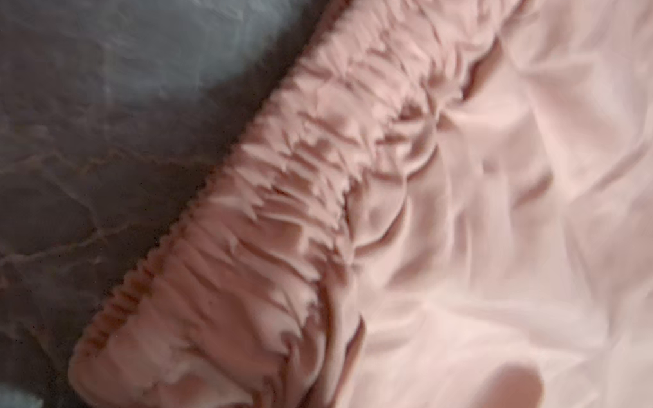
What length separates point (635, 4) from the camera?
0.17 metres

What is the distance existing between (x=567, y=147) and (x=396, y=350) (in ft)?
0.31

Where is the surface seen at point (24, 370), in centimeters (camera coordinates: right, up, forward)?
(-6.1, -3.2, 7.8)

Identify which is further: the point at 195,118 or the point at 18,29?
the point at 195,118

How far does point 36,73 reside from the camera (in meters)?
0.07

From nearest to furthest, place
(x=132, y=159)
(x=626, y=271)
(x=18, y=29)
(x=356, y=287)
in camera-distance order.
(x=18, y=29) < (x=132, y=159) < (x=356, y=287) < (x=626, y=271)

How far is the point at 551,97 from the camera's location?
15.9 centimetres

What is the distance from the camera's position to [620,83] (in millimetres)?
187

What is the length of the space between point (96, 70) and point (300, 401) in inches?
2.85

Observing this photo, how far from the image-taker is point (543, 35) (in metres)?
0.14

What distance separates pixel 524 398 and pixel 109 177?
0.18 m

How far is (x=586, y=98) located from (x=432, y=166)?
79mm

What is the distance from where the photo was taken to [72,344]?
0.08 metres

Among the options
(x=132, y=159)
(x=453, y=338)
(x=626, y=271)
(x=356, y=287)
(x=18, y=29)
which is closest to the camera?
(x=18, y=29)

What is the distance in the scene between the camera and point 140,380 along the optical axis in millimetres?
78

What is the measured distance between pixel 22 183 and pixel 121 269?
0.091ft

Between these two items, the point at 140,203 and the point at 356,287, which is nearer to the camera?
the point at 140,203

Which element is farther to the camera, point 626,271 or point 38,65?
point 626,271

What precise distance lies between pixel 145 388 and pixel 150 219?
33 mm

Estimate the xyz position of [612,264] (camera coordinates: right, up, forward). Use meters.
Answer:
(0.128, -0.026, 0.245)

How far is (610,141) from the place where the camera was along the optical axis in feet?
0.66

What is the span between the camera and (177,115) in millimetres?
92

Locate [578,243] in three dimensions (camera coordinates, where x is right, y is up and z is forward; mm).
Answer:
(98, -15, 211)
